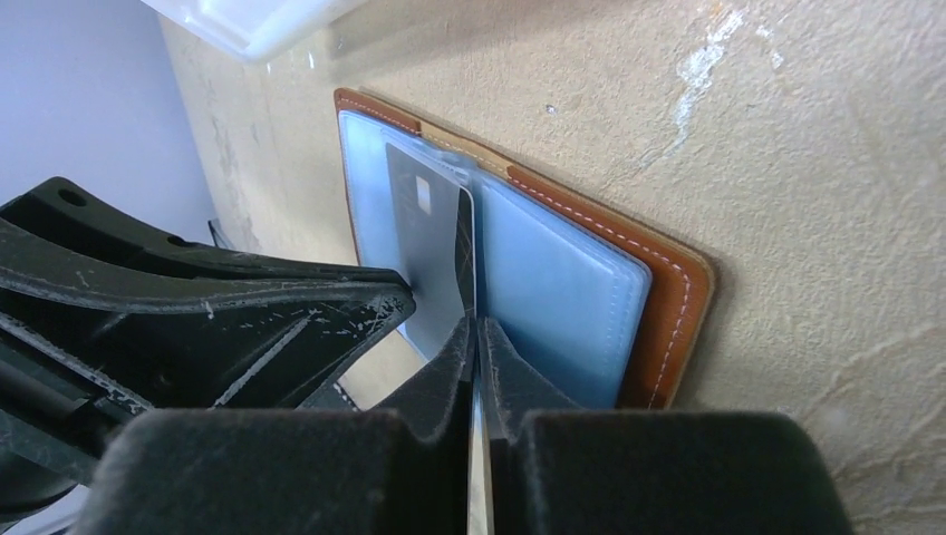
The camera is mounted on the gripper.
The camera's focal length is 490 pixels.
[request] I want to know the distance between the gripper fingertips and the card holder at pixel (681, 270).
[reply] The Euclidean distance from the gripper fingertips to the card holder at pixel (681, 270) is 7.2 centimetres.
